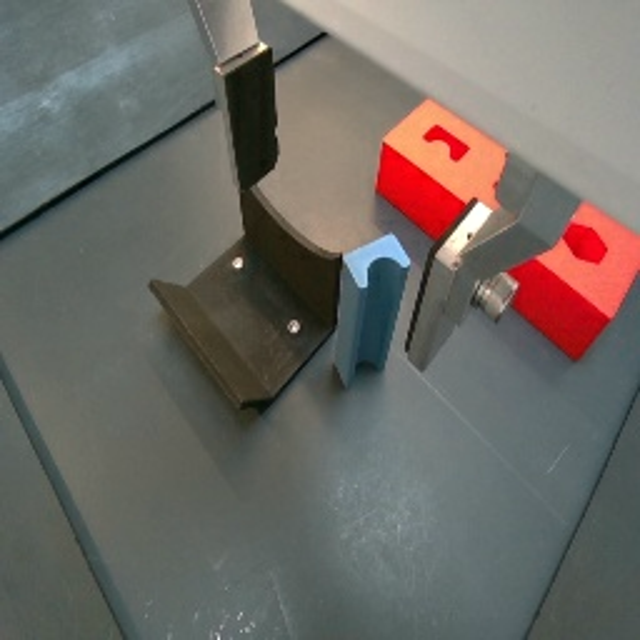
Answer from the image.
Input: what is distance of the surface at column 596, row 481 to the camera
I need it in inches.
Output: about 11.5 inches
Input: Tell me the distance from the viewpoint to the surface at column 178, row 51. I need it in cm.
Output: about 46.6 centimetres
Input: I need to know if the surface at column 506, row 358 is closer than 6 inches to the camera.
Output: no
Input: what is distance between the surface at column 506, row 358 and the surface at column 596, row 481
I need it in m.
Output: about 0.093 metres
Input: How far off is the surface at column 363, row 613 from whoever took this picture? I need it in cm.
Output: about 25.2 centimetres
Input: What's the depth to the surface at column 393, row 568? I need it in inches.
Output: about 10.4 inches
